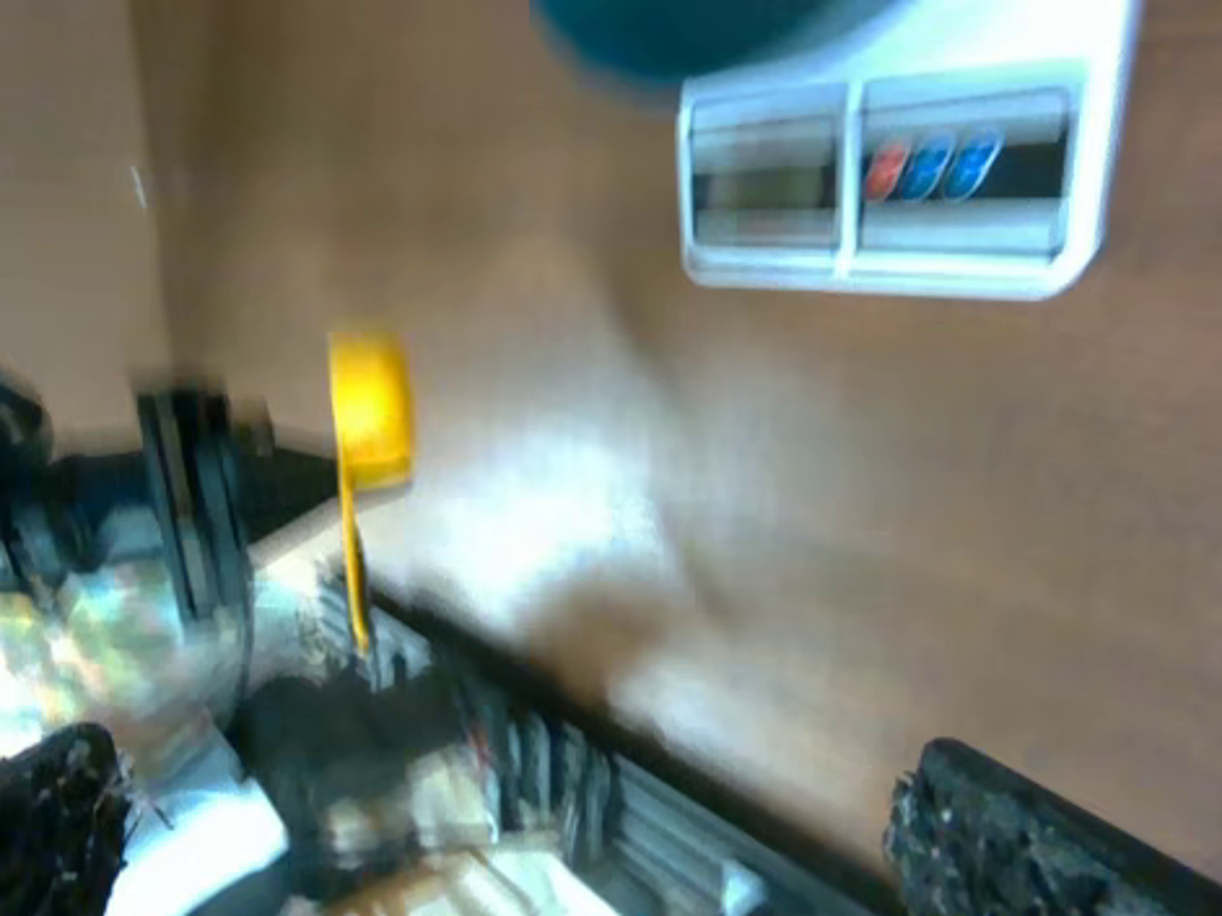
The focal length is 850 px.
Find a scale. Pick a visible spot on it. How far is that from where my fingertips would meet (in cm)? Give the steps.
Where the fingertips would meet: at (520, 775), depth ≈ 9.5 cm
Scale: at (896, 154), depth ≈ 28.6 cm
Ahead = object depth - fingertip depth = 28.6 - 9.5 = 19.1 cm
Right of the fingertips ≈ 12.8 cm
Down from the fingertips ≈ -14.1 cm
Total distance = √(ahead² + right² + down²) = √(19.1² + 12.8² + (-14.1)²) = 27.0 cm
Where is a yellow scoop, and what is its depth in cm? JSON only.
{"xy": [364, 354], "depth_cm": 34.4}
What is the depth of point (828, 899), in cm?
37.1
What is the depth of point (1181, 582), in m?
0.262
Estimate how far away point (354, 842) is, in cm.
49.5
